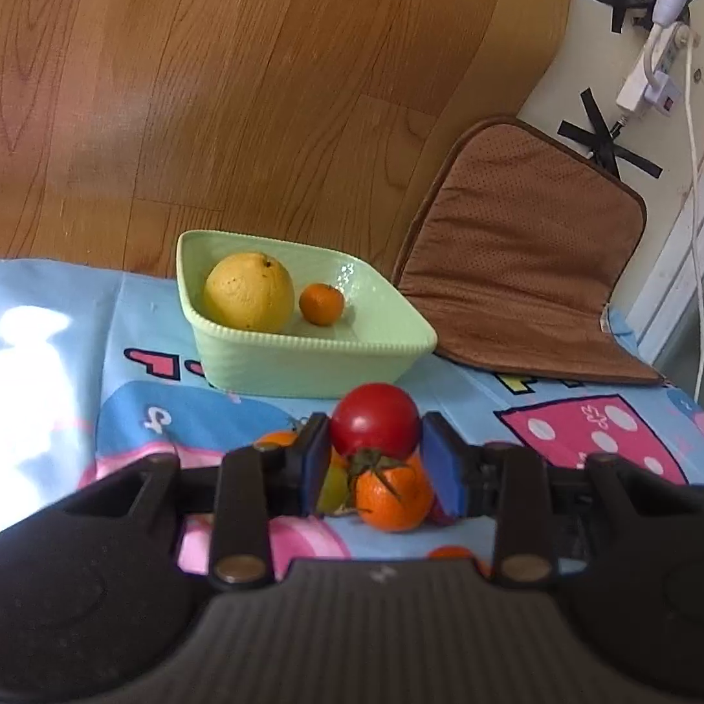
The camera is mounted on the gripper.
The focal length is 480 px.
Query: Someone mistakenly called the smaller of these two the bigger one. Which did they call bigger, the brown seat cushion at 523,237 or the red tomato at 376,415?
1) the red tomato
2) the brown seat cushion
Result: 1
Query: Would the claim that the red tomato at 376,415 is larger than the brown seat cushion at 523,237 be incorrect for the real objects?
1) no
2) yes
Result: 2
